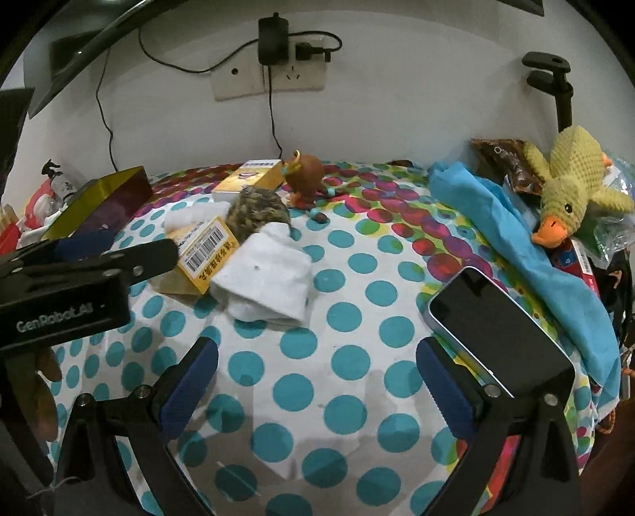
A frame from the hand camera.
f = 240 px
Prompt: Which lies at the greater depth: the folded white cloth @ x=266, y=278 or the spot at pixel x=416, y=258? Tell me briefly.
Response: The spot at pixel x=416, y=258 lies farther out.

Prompt: Please determine whether the spot at pixel x=342, y=121 is closer to the camera than the spot at pixel x=403, y=416.
Response: nope

Prompt: depth from camera for the dark phone @ x=500, y=333
Tell me briefly.
Response: Looks like 13.6 centimetres.

Prompt: Estimate how far from the lens the spot at pixel x=335, y=315 is. Tell me briefly.
Response: About 16.9 centimetres from the camera.

Prompt: Does the camera see the spot at pixel x=232, y=228 from a shorter distance than the spot at pixel x=371, y=67?
Response: yep

